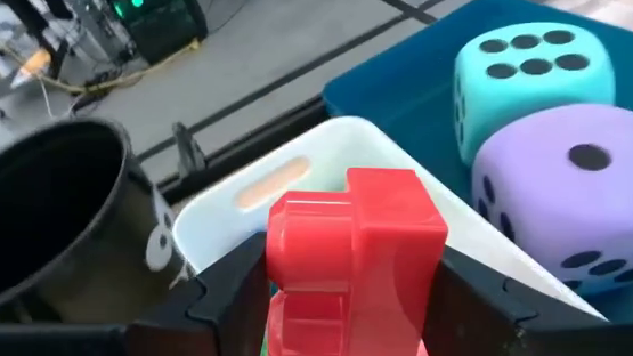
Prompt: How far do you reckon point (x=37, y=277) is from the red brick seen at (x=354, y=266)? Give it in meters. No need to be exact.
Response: 0.16 metres

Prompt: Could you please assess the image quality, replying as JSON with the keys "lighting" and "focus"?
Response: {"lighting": "bright enough to see the main objects clearly", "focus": "somewhat soft overall, with the background blurry"}

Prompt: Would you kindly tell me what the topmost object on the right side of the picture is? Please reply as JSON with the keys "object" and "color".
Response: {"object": "large die with black dots", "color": "teal"}

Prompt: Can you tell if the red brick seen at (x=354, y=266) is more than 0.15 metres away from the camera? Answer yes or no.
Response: No

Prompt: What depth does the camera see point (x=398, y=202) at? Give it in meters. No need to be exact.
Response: 0.09 metres

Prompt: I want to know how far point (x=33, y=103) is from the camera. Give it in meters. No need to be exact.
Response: 2.54 metres

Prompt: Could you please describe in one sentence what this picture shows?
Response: A red toy block is held between dark gripper fingers above a white tray, with a black container on the left and two large dice, one teal and one purple, in a blue bin on the right.

